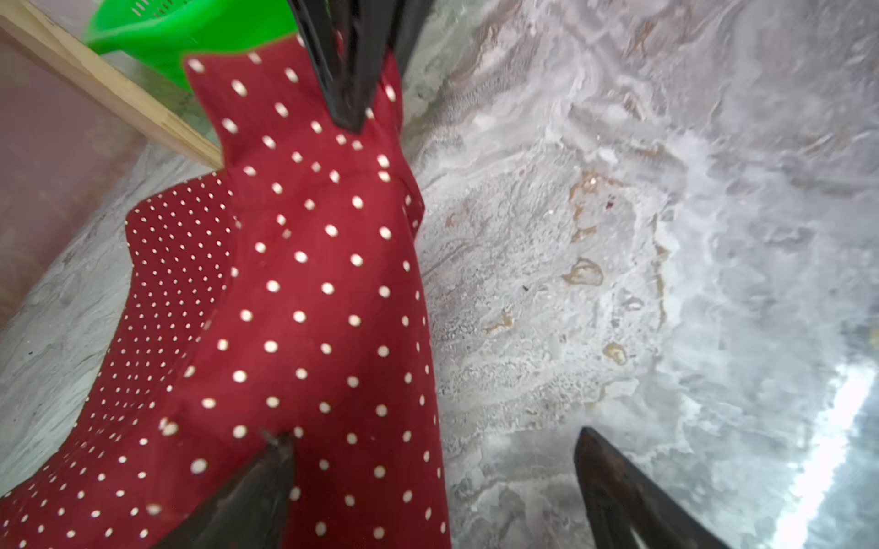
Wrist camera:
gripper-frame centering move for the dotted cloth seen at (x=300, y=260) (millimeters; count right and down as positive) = (-44, -45)
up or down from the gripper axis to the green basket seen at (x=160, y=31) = up
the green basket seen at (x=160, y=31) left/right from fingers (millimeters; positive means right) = -173
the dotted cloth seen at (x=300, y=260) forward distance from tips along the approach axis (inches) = 1.1
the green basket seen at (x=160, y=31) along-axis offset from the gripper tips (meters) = 0.173
